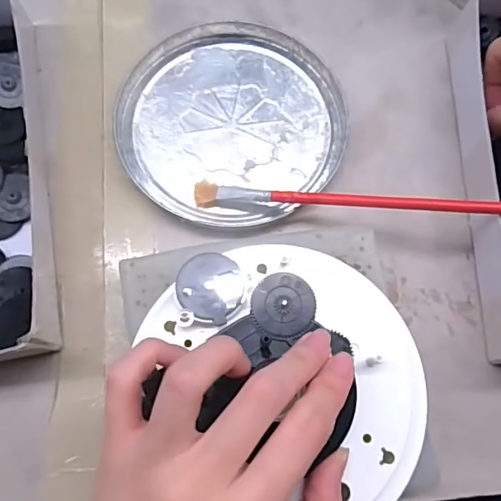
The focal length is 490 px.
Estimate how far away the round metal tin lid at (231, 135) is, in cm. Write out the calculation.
Edges: (113, 125), (347, 125)
Physical size ≈ 13.7 cm
Apparent size = 347 − 113 = 234 px
Depth = focal length × physical size ÷ apparent size = 490 × 13.7 ÷ 234 = 28.7 cm
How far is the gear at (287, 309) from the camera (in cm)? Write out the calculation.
Edges: (283, 272), (284, 338)
Physical size ≈ 2.7 cm
Apparent size = √((284 − 283)² + (338 − 272)²) = 66 px
Depth = focal length × physical size ÷ apparent size = 490 × 2.7 ÷ 66 = 20.0 cm
